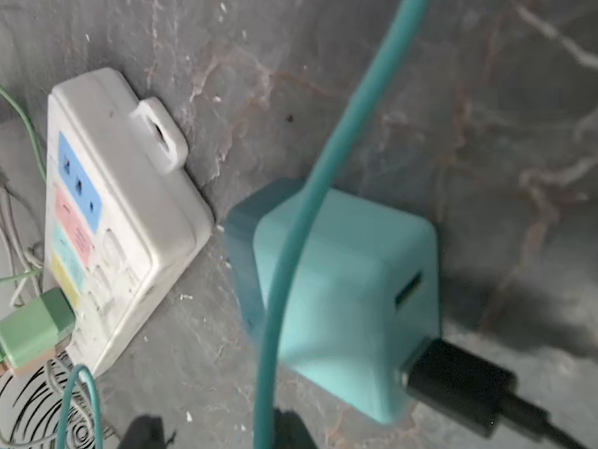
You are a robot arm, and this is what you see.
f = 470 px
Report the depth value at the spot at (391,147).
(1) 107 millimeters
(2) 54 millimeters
(1)
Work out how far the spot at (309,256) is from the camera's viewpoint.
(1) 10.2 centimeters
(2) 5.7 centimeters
(1)
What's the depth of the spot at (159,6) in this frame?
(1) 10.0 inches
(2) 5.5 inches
(2)
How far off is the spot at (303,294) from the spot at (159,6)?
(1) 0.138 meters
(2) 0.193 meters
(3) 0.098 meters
(3)
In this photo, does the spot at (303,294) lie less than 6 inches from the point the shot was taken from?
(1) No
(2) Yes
(2)
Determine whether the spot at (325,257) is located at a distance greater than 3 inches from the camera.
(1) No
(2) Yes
(2)
